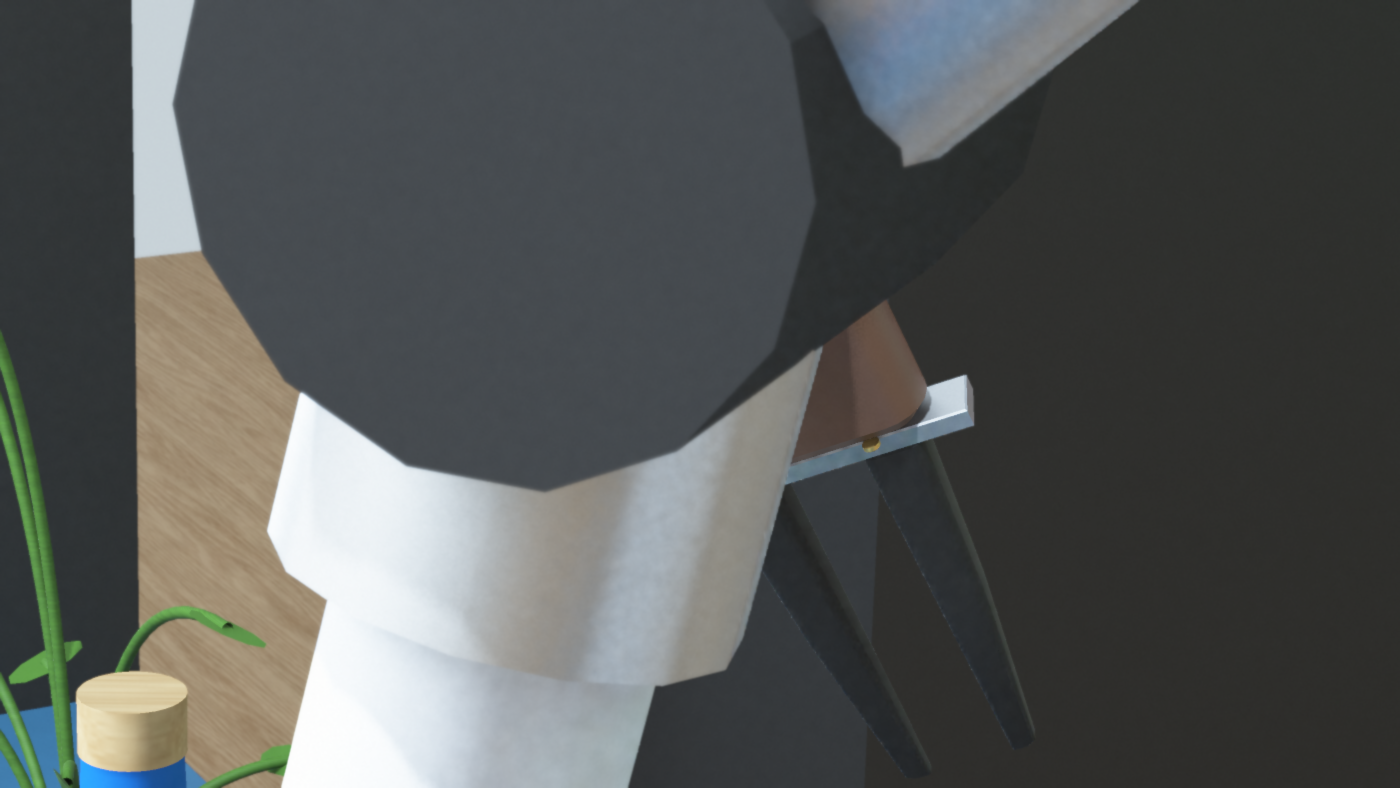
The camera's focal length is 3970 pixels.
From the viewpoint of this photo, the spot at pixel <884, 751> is 1918 millimetres away.
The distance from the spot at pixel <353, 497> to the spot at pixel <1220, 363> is 1490 millimetres.
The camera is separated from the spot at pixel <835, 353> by 1031 millimetres.
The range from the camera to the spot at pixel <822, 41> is 450 millimetres.
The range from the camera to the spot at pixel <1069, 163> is 1870 millimetres.
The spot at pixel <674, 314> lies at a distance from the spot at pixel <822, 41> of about 36 millimetres.
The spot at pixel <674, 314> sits 456 millimetres from the camera.
